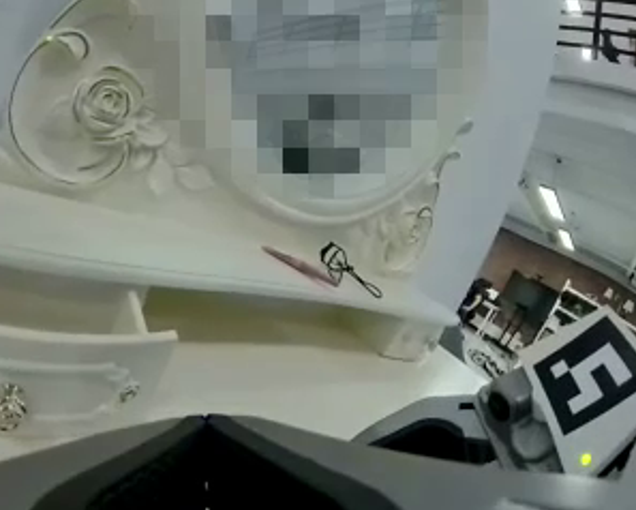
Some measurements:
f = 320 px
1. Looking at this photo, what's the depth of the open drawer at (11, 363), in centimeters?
9.6cm.
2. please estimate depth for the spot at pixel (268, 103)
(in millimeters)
357mm.
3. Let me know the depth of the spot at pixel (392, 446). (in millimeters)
215mm.
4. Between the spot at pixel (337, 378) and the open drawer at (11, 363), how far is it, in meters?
0.342m.
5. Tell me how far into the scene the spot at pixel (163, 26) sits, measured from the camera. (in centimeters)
22.8cm.
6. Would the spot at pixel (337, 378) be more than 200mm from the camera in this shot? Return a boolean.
True
